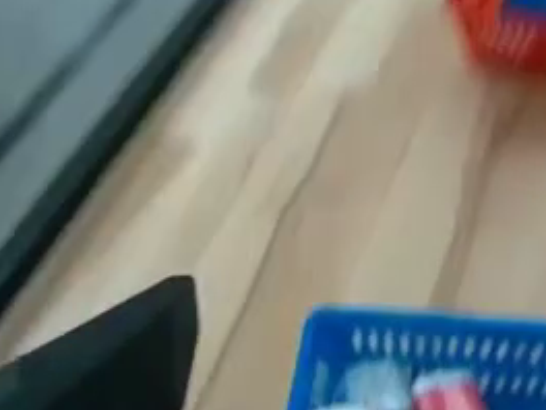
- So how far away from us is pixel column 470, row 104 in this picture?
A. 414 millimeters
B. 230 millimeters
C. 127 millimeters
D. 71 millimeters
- A
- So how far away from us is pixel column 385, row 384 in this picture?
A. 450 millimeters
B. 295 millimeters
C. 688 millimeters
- B
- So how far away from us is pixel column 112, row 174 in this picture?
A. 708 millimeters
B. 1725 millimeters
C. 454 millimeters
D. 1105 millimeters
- C
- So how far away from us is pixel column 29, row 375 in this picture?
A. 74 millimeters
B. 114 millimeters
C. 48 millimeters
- A
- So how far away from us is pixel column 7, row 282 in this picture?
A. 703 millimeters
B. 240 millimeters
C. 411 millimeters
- C
